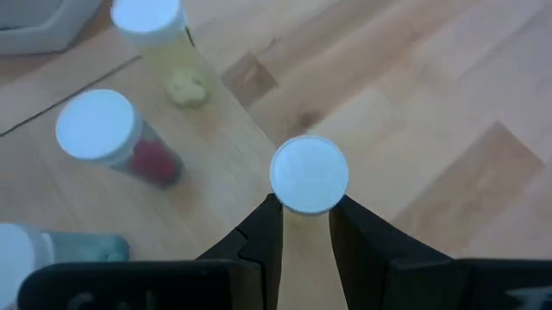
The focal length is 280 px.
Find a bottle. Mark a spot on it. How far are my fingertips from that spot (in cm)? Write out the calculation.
Where the fingertips would meet: pixel (304, 206), depth ≈ 11.0 cm
Bottle: pixel (106, 136), depth ≈ 9.4 cm
Forward = object depth - fingertip depth = 9.4 - 11.0 = -1.6 cm
Right of the fingertips ≈ -6.9 cm
Down from the fingertips ≈ -2.6 cm
Distance = √(forward² + right² + down²) = √((-1.6)² + (-6.9)² + (-2.6)²) = 7.5 cm
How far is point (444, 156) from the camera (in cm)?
21.1
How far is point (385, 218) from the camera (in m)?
0.20
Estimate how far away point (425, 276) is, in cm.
4.6
